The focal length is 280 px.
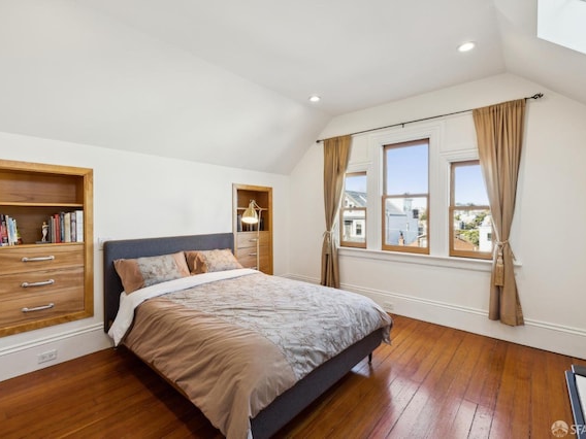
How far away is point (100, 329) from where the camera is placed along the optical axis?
2.93m

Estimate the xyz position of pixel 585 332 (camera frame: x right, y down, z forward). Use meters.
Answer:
(2.79, 1.08, 2.68)

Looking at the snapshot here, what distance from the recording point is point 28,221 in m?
2.73

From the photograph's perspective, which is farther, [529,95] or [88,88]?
[529,95]

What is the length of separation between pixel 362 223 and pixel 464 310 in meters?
1.74

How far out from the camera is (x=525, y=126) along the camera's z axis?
2953 mm

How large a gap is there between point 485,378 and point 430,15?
2996 mm

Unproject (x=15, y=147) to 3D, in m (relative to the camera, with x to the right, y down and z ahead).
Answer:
(-2.47, -0.64, 2.46)

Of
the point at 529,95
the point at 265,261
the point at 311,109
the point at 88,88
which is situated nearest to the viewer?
the point at 88,88

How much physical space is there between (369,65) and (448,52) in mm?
722

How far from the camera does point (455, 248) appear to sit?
350 centimetres

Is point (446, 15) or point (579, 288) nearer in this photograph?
point (446, 15)

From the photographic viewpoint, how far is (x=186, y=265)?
3348 mm

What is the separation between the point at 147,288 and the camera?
9.03 feet

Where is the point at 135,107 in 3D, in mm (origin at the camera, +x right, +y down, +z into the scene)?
(-1594, -1131, 2803)

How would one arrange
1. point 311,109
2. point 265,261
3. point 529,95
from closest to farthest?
point 529,95
point 311,109
point 265,261

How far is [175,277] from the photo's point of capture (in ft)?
10.00

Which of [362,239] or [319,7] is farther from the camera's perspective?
[362,239]

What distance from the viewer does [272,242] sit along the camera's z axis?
4.93m

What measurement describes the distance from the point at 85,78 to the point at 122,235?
1572 millimetres

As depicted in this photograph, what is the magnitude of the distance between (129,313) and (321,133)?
3730 millimetres

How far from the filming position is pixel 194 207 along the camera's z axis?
3811mm

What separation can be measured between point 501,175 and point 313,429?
3.06m
